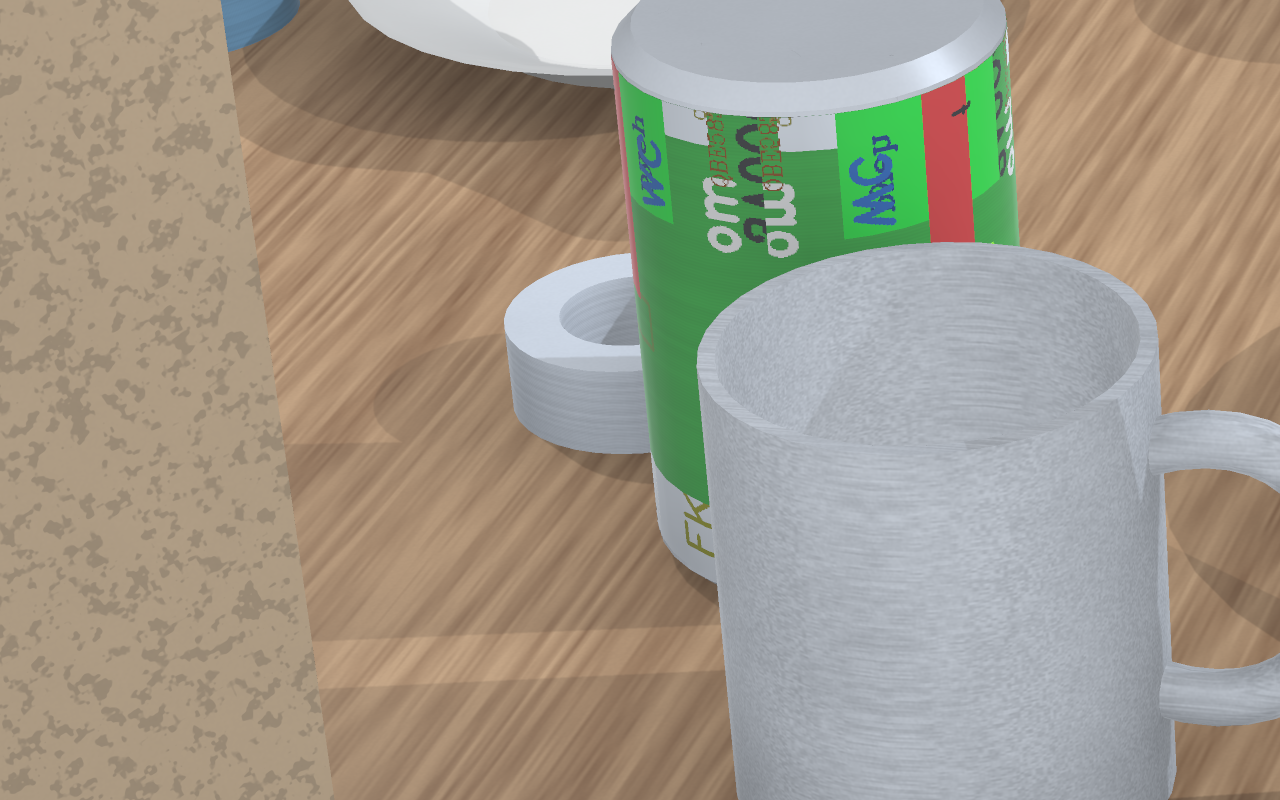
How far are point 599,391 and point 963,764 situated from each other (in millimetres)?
182

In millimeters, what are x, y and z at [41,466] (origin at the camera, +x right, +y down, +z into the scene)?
(-95, 10, 727)

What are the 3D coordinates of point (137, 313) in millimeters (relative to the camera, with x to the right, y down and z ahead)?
(-79, -14, 725)

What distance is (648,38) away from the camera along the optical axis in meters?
0.85

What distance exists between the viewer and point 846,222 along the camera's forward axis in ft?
2.75

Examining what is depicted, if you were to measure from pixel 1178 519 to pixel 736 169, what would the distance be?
126 mm

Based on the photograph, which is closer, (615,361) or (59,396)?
(59,396)

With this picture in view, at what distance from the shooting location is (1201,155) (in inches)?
41.11

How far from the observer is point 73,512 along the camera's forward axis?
0.73 m

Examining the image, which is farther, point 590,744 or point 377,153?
point 377,153

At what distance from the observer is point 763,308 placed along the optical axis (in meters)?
0.81

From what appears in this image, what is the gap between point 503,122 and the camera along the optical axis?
109.5 centimetres

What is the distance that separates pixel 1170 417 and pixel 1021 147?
28.6 cm

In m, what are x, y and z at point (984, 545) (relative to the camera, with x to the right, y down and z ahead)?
(0.057, 0.024, 0.759)

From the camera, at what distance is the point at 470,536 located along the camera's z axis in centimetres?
91.8

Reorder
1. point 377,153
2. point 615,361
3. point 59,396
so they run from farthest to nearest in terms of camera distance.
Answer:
1. point 377,153
2. point 615,361
3. point 59,396

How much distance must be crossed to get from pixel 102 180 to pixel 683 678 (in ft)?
0.64

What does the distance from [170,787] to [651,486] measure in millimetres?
191

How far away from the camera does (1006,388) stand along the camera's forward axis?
2.711 feet

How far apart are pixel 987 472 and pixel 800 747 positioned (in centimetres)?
6.7

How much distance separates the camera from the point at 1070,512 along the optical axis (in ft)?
2.50

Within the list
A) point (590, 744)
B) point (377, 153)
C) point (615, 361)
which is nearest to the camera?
point (590, 744)
